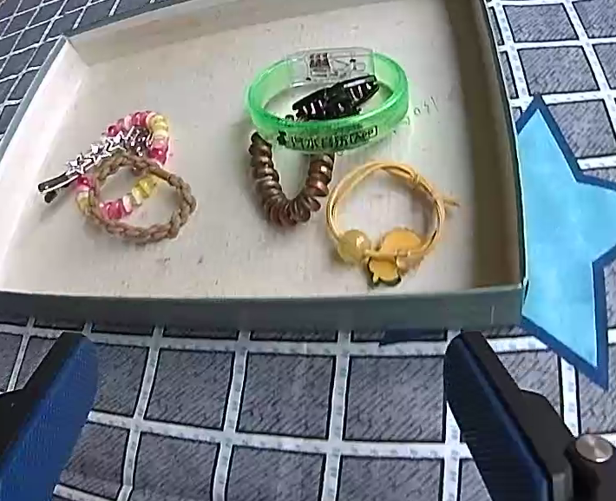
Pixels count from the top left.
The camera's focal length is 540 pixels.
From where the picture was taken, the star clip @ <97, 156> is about 11.3 inches away.
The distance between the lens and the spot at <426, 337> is 7.8 inches.
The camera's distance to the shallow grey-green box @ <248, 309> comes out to 7.6 inches.
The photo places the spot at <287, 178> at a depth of 9.8 inches.
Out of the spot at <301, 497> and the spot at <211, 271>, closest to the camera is the spot at <301, 497>.
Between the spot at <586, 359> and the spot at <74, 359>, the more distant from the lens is the spot at <586, 359>.
